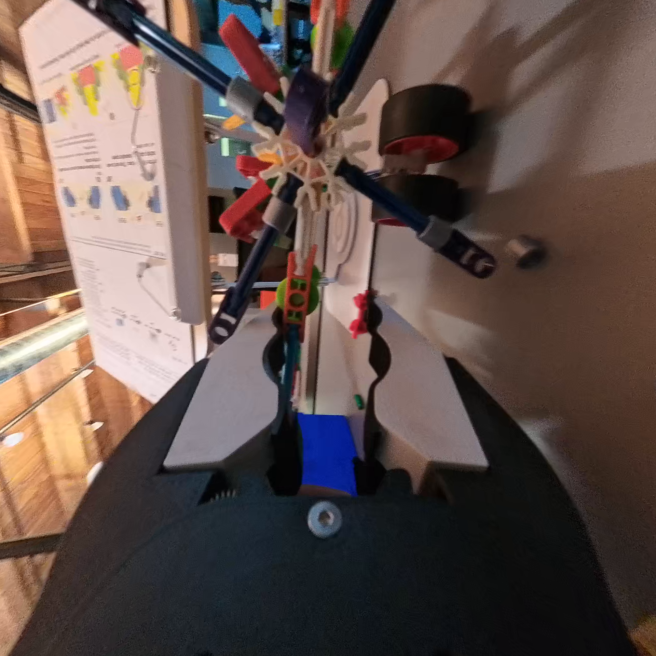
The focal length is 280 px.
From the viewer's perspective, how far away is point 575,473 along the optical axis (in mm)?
91

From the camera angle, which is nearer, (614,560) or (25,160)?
(614,560)

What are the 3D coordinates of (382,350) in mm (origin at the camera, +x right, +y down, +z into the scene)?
(20, 8, 99)

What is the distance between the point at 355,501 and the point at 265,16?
643.8 cm

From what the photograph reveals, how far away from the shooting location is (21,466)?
2961 millimetres

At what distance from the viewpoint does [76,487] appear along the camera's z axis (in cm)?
352.5

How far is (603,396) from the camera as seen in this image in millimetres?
84

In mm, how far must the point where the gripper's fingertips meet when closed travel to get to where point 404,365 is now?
72

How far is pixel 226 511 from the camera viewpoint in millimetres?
50

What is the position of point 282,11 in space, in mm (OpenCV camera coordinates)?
(-516, -3586, 3115)

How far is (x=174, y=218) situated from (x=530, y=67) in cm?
24.3

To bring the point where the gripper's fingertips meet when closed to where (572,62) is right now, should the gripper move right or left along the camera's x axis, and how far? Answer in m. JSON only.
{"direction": "right", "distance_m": 0.082}

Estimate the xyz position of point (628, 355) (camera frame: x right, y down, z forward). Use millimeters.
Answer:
(85, 8, 78)

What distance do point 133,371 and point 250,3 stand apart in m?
6.890

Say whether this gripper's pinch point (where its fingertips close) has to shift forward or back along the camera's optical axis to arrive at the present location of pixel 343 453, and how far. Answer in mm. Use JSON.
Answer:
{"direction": "forward", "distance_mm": 131}

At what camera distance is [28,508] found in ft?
10.022

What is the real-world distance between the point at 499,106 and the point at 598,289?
9.2cm

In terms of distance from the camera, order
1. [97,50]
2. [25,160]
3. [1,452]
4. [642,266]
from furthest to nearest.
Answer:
1. [25,160]
2. [1,452]
3. [97,50]
4. [642,266]

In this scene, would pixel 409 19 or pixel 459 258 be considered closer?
pixel 459 258

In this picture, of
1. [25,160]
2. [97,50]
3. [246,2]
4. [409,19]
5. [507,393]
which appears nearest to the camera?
[507,393]

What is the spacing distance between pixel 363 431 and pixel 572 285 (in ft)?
0.721

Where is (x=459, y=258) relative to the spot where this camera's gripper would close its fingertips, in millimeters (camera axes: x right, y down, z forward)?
(46, -9, -55)

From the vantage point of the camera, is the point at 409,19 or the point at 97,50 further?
the point at 97,50

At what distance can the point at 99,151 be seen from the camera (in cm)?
29.9

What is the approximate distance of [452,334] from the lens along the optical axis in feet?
0.488

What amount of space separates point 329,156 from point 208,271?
0.700ft

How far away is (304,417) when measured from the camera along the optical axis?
0.313 m
